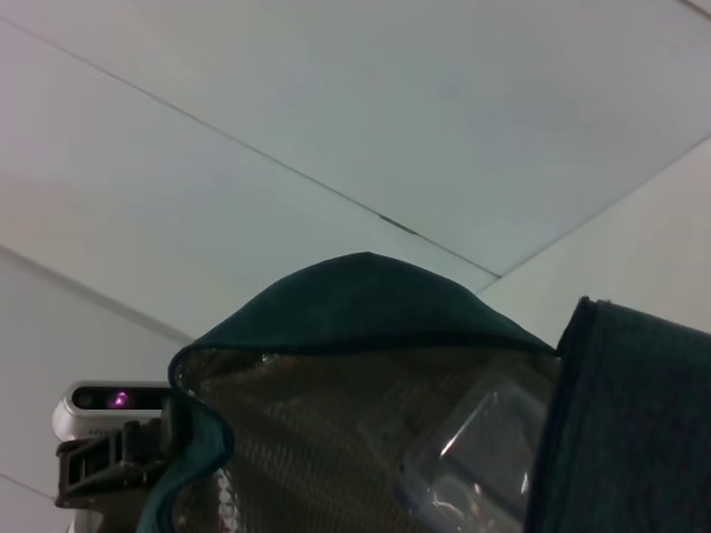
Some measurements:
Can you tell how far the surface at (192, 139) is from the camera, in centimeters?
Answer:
Approximately 72.4 cm
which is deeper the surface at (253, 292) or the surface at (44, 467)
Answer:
The surface at (44, 467)
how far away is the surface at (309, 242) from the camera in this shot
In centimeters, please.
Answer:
Approximately 82.3 cm
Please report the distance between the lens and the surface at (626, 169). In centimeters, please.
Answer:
Approximately 54.2 cm
